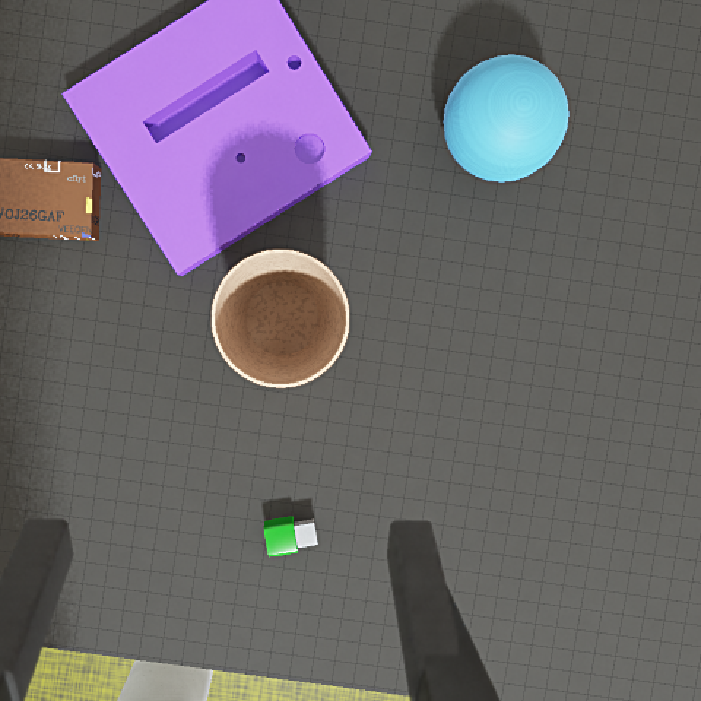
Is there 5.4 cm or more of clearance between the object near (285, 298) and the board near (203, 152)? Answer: Nope.
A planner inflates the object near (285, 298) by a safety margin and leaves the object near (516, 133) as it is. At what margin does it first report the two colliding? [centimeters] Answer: 10.9 cm.
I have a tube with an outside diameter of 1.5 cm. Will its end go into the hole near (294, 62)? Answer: Nope.
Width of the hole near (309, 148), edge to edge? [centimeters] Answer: 1.8 cm.
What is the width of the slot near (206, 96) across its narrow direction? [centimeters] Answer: 1.5 cm.
